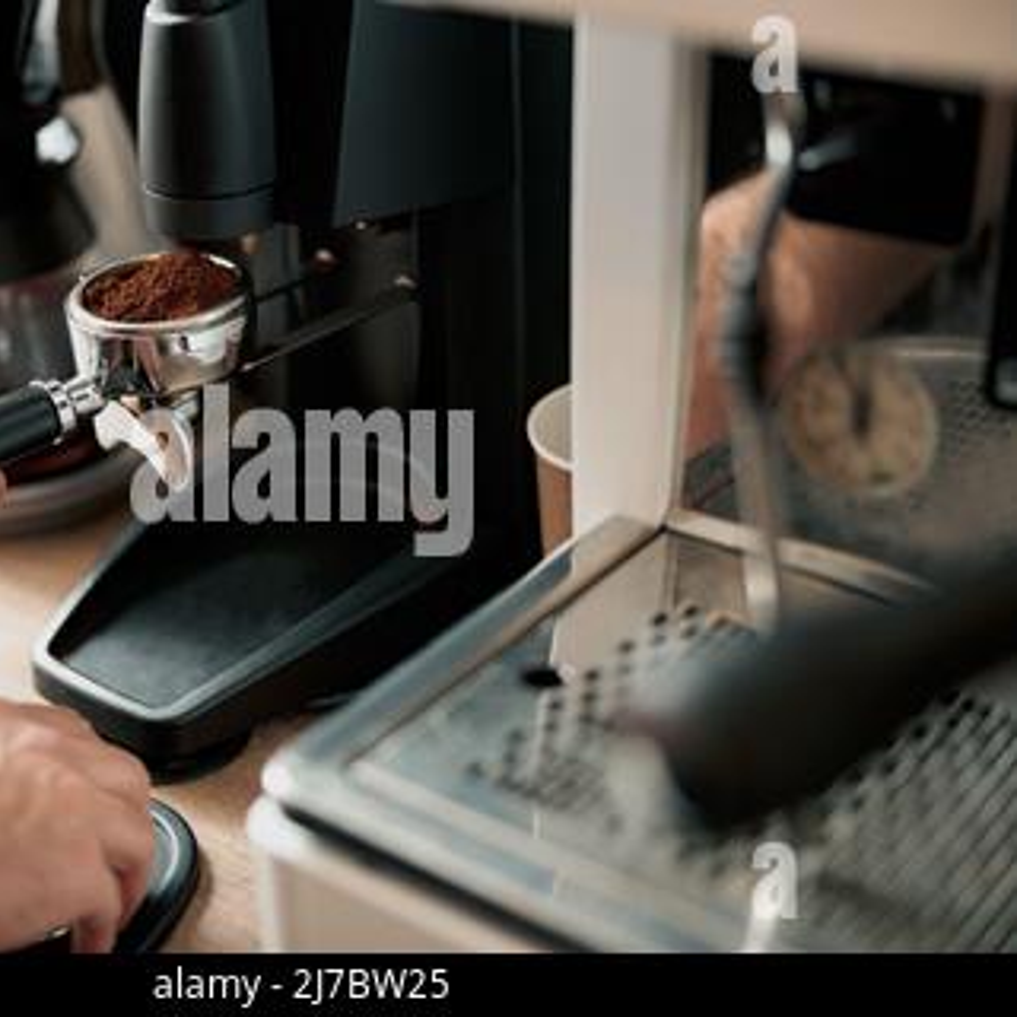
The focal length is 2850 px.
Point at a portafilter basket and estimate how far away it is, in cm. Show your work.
Location: (160, 341)
Edges: (74, 348), (246, 335)
Apparent size = √((246 − 74)² + (348 − 335)²) = 172 px
Actual size ≈ 6.3 cm
Distance from the camera = focal length × actual size ÷ apparent size = 2850 × 6.3 ÷ 172 = 104.4 cm
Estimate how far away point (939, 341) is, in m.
0.909
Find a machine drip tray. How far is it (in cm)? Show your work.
Location: (239, 627)
Edges: (36, 681), (471, 567)
Apparent size = √((471 − 36)² + (681 − 567)²) = 450 px
Actual size ≈ 18.3 cm
Distance from the camera = focal length × actual size ÷ apparent size = 2850 × 18.3 ÷ 450 = 115.9 cm
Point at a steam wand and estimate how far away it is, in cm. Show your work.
Location: (751, 367)
Edges: (757, 627), (777, 93)
Apparent size = √((777 − 757)² + (627 − 93)²) = 534 px
Actual size ≈ 16.5 cm
Distance from the camera = focal length × actual size ÷ apparent size = 2850 × 16.5 ÷ 534 = 88.1 cm
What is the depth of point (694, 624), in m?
0.941
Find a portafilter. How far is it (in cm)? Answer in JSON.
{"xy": [20, 421], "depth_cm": 100.8}
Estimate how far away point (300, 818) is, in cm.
87.3
